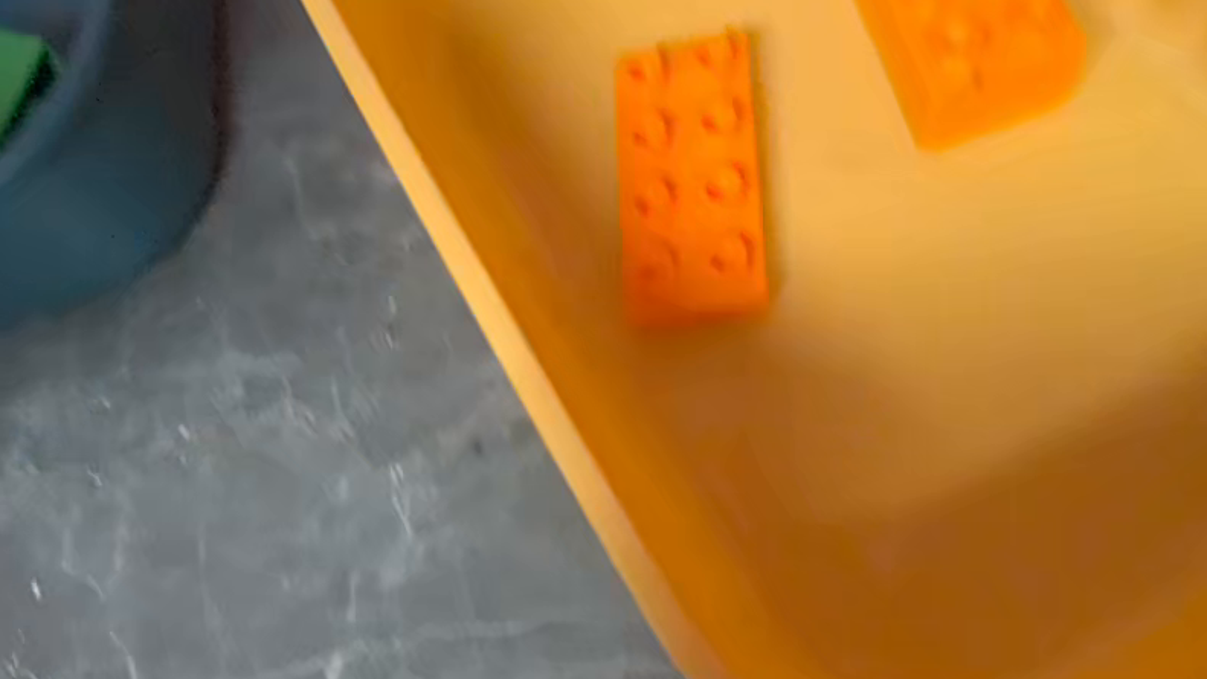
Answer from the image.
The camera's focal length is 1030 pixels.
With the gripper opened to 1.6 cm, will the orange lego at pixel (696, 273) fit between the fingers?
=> No.
